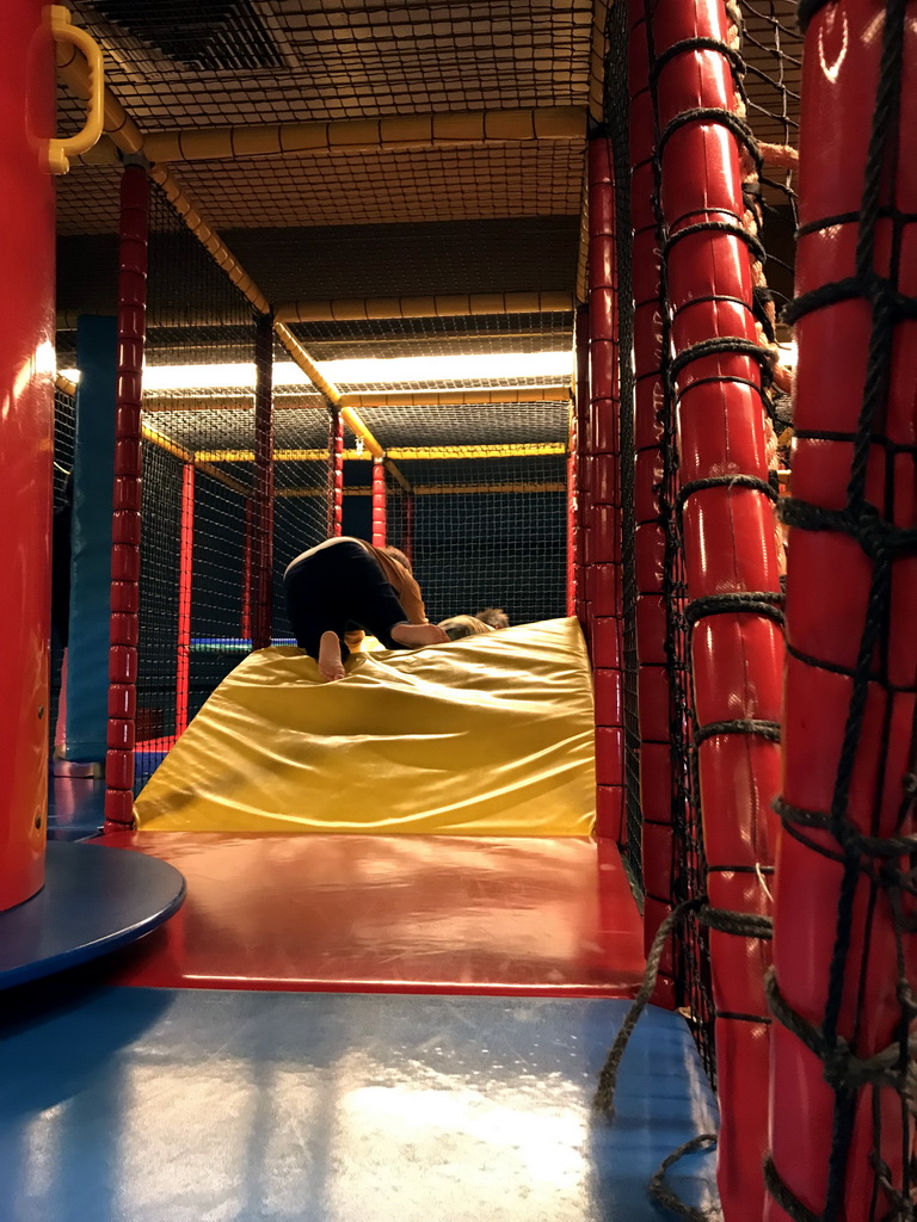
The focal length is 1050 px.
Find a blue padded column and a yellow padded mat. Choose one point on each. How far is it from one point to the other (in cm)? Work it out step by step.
Blue padded column: at (90, 543), depth ≈ 416.5 cm
Yellow padded mat: at (393, 745), depth ≈ 281.1 cm
Gap across the image ≈ 143.4 cm
Depth gap = 416.5 − 281.1 = 135.4 cm
Total distance = √(gap across the image² + depth gap²) = √(143.4² + 135.4²) = 197.2 cm
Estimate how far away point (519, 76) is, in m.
3.065
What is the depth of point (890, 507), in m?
1.138
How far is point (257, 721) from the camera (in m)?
2.977
